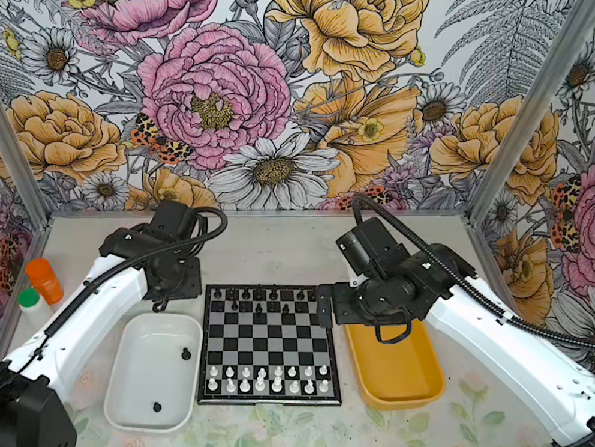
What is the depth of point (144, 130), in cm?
109.0
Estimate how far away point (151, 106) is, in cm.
104.5
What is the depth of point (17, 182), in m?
1.159
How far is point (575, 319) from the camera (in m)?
0.924
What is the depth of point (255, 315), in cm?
102.2
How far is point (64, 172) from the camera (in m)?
1.186
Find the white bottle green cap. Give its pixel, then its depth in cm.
(33, 311), 95.0 cm
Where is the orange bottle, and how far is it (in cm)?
(42, 274), 99.4 cm
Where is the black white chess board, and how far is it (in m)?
(258, 344), 0.981 m
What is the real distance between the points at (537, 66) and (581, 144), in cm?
20.0
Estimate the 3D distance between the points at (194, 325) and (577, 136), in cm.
87.0
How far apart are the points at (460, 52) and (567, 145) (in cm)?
29.5
